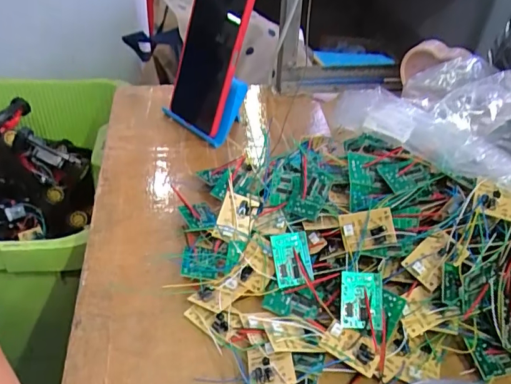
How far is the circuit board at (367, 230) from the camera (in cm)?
36.1
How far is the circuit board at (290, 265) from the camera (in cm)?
36.5
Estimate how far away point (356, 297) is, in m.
0.338
